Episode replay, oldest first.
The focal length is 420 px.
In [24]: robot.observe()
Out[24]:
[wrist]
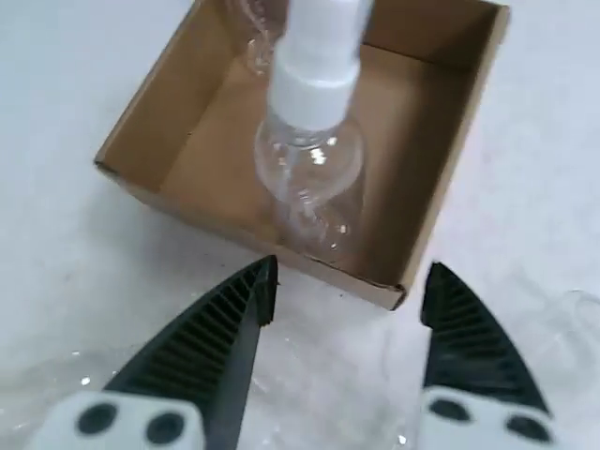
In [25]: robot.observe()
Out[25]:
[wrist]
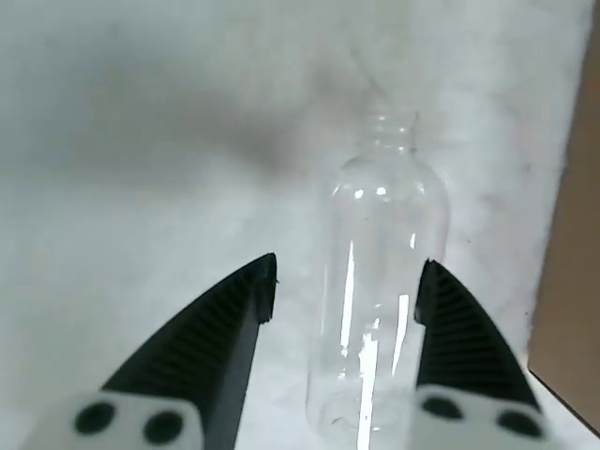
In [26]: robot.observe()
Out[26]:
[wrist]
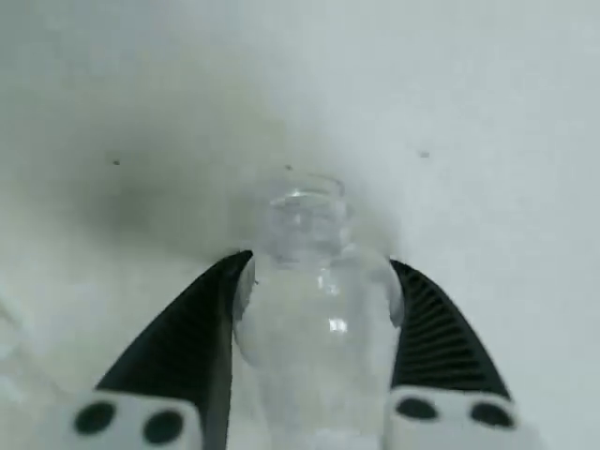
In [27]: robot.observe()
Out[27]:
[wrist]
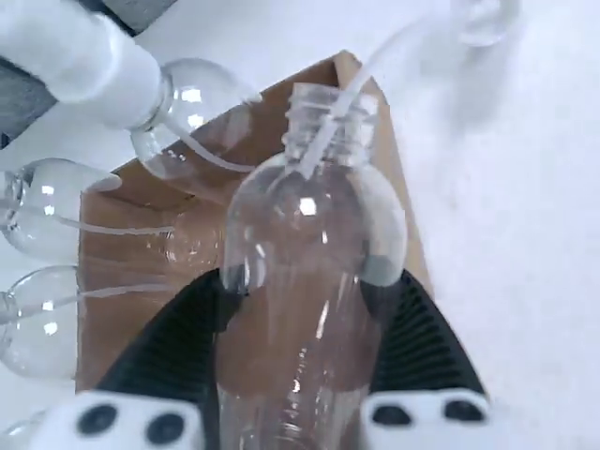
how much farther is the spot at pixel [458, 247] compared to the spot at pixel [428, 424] 100 mm behind.
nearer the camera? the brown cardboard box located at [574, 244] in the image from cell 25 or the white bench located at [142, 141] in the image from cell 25 The white bench is closer to the camera.
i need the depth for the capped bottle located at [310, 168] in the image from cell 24 The depth is 145 mm.
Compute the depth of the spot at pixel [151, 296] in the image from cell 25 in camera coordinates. 159 mm, roughly.
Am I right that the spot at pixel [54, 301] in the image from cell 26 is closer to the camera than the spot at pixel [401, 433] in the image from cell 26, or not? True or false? False.
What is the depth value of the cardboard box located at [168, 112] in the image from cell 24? Its depth is about 233 mm.
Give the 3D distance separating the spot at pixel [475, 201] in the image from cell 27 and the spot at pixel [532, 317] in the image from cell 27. Approximately 50 mm.
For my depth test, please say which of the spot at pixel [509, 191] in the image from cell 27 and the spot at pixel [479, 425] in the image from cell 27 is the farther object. It would be the spot at pixel [509, 191] in the image from cell 27.
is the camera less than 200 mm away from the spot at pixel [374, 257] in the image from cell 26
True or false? True.
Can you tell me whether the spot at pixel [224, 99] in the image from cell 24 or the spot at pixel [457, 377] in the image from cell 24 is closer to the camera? The spot at pixel [457, 377] in the image from cell 24 is closer.
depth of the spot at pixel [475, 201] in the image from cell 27 The camera is 177 mm from the spot at pixel [475, 201] in the image from cell 27.
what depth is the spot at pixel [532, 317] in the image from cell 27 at Approximately 157 mm.
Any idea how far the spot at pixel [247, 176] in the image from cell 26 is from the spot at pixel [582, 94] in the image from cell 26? roughly 88 mm
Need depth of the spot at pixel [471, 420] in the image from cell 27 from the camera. It's 77 mm away.
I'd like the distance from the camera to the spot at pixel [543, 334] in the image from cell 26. That's 135 mm.
